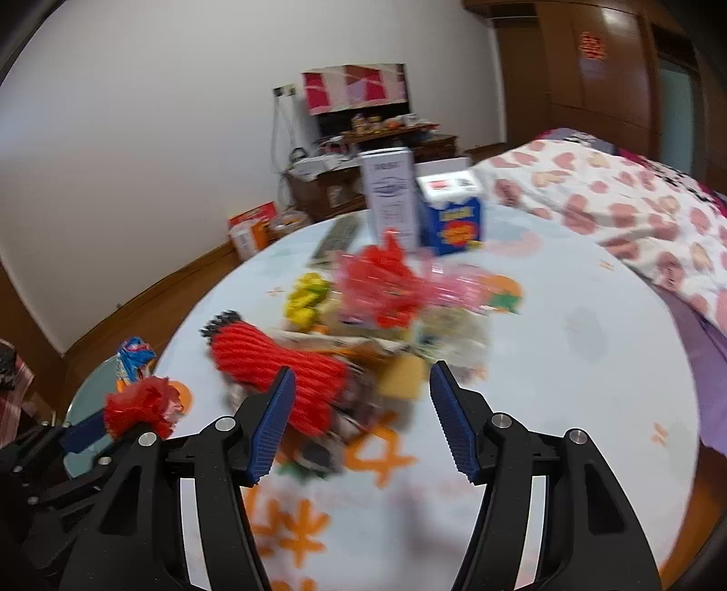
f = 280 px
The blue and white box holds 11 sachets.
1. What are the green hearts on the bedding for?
The hearts on the bedding are pinkish, not green, and they look like decoration.
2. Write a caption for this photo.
A two-armed gripper reaches toward a pile of crumpled wrappers and scraps in a home.
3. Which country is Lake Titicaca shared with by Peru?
Peru shares Lake Titicaca with Bolivia.
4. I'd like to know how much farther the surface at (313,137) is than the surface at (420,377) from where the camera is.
174.3 centimetres
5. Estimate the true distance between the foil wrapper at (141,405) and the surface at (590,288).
41.2 centimetres
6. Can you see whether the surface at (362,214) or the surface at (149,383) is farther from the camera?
the surface at (362,214)
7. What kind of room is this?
A room with a bed
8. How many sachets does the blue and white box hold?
The blue and white box holds 11 sachets.
